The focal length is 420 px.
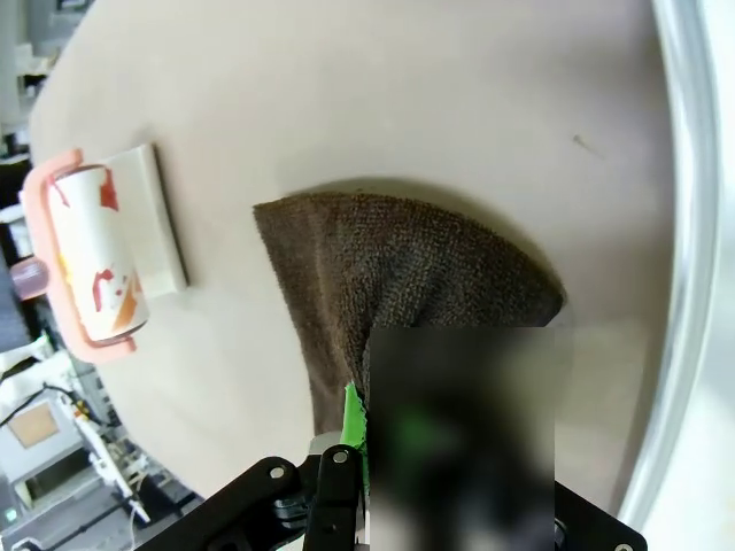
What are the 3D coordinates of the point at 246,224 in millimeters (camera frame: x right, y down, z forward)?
(-66, -32, 221)

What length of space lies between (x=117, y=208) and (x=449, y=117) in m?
0.206

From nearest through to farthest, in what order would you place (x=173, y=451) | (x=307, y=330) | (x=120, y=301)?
(x=307, y=330)
(x=120, y=301)
(x=173, y=451)

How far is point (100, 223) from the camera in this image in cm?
21.3

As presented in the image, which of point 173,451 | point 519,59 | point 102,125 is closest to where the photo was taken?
point 519,59

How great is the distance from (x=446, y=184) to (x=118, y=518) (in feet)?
9.254

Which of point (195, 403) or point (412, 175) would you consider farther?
point (195, 403)

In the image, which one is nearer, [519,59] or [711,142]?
[711,142]

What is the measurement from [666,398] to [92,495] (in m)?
5.503

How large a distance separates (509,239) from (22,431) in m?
3.082

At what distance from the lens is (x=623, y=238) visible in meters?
0.115

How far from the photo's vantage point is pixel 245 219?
21.9 cm

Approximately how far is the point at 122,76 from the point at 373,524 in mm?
330

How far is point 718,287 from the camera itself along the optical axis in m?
0.097

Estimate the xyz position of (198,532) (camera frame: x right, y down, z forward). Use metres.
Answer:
(-0.037, 0.055, 0.076)

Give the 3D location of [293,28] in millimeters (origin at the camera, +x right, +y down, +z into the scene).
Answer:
(-32, -110, 157)

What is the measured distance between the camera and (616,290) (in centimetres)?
12.2

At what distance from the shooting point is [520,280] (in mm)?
126

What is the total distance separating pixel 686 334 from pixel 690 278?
0.017 m

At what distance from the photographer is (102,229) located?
21.4cm

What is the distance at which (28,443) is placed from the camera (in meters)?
2.029

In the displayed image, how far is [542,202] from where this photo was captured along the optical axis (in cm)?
12.8

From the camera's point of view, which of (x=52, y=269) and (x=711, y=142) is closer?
(x=711, y=142)
